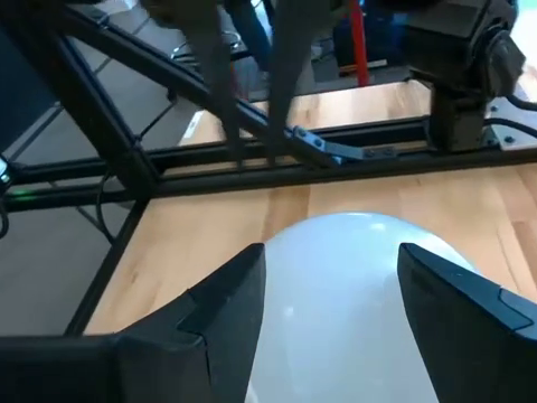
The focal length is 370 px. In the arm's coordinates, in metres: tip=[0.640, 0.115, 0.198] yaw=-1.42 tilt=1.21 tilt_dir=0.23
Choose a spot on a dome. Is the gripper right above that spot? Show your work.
Dome: at (345, 302)
Where the gripper would land: (351, 294)
Offset right in the picture ~ -0.002 m
Offset up in the picture ~ -0.003 m
Picture right, in the arm's axes = (cos(yaw), sin(yaw)) = (cos(-1.42), sin(-1.42)) = (0.150, -0.989)
Picture up, in the arm's axes = (-sin(yaw), cos(yaw)) = (0.989, 0.150)
Move = offset right * picture right + offset up * picture up = -0.002 * (0.150, -0.989) + (-0.003) * (0.989, 0.150) = (-0.003, 0.002) m
Target = tip + move = (0.640, 0.115) + (-0.003, 0.002) = (0.637, 0.117) m
Distance to move = sqrt((-0.003)**2 + 0.002**2) = 0.004 m
Lined up (within 0.02 m)? 0.004 < 0.02, so yes
